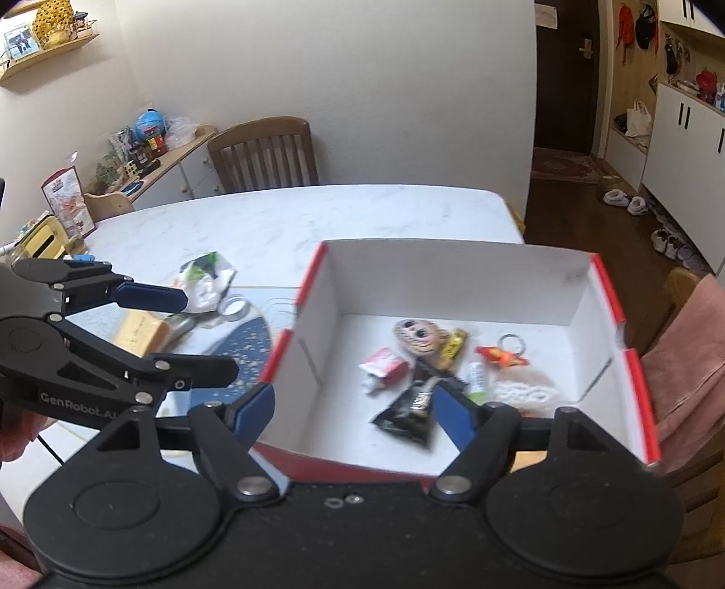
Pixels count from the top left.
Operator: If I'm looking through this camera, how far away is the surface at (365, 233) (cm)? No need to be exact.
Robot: Around 51 centimeters.
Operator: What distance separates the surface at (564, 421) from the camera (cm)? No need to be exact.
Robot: The surface at (564, 421) sits about 7 centimeters away.
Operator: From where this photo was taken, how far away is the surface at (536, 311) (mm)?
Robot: Around 331 millimeters.
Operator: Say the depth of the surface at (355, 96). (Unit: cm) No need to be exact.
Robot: Around 105 centimeters.
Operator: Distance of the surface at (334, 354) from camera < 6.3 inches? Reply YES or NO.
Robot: NO.
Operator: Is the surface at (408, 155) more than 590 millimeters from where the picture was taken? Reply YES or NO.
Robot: YES.
